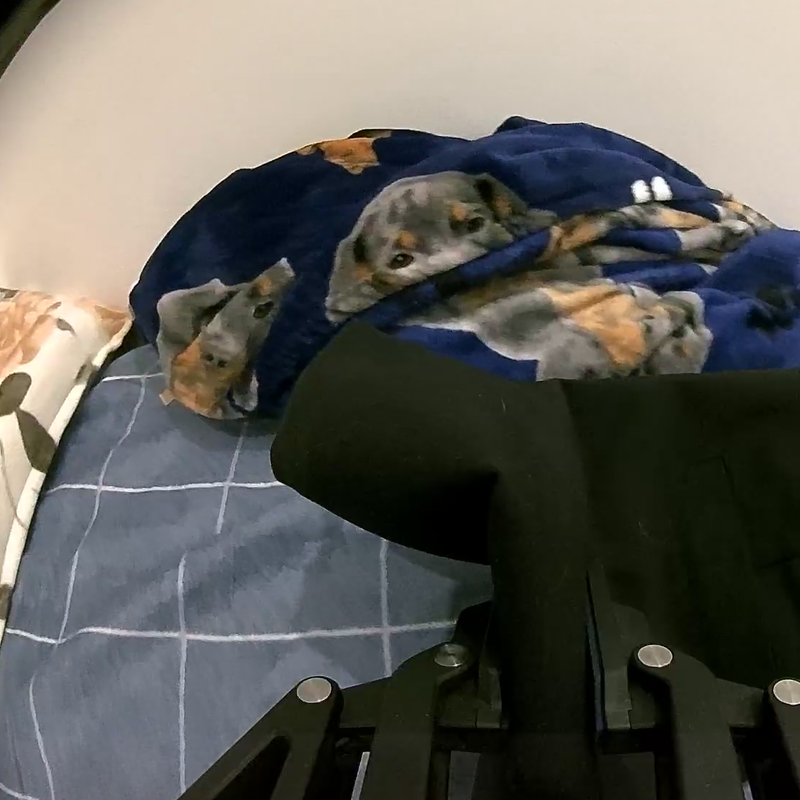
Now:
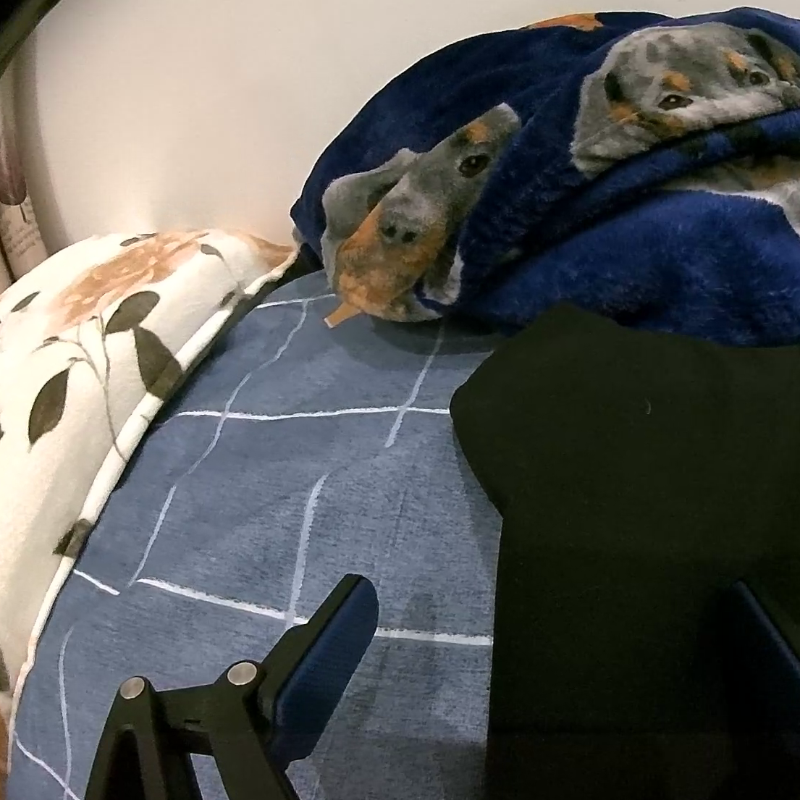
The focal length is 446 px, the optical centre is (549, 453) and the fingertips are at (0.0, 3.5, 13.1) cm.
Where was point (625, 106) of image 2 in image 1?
[365, 266]
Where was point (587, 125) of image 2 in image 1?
[338, 283]
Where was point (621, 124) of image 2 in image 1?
[360, 283]
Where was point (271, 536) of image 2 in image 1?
[162, 585]
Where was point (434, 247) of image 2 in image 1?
[239, 368]
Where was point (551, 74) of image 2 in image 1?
[321, 225]
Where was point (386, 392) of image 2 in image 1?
[215, 470]
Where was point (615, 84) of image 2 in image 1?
[360, 246]
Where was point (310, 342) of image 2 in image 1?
[152, 418]
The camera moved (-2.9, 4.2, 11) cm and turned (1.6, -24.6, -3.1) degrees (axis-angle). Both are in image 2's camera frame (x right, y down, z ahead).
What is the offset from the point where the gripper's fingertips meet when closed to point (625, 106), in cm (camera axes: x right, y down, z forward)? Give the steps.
Same point in image 1: (365, 266)
Lens distortion: too large to triangulate
Depth ≈ 14.4 cm
Right of the camera ≈ 3.2 cm
Down from the camera ≈ -14.7 cm
From the fingertips = (right, down, depth) − fingertips = (3.2, -14.7, 14.4) − (0.0, 3.5, 13.1) = (3.2, -18.2, 1.3) cm
Is that point where the fingertips would close? no
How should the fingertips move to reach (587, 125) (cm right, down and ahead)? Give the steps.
Same point in image 1: (338, 283)
Lens distortion: too large to triangulate
Depth ≈ 14.9 cm
Right of the camera ≈ 1.6 cm
Down from the camera ≈ -13.7 cm
From the fingertips = (right, down, depth) − fingertips = (1.6, -13.7, 14.9) − (0.0, 3.5, 13.1) = (1.6, -17.2, 1.8) cm
Is that point where the fingertips would close? no
